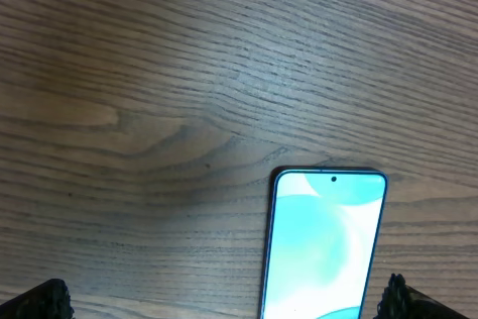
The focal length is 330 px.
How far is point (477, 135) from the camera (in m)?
0.218
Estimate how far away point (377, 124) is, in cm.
20.6
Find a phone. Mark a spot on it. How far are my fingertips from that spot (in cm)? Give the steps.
Where the fingertips would meet: at (227, 298), depth ≈ 9.5 cm
Phone: at (327, 200), depth ≈ 20.6 cm
Forward = object depth − fingertip depth = 20.6 − 9.5 = 11.1 cm
Right of the fingertips ≈ 6.2 cm
Down from the fingertips ≈ -2.2 cm
Straight-line distance = √(forward² + right² + down²) = √(11.1² + 6.2² + (-2.2)²) = 12.9 cm
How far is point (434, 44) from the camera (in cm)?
19.6
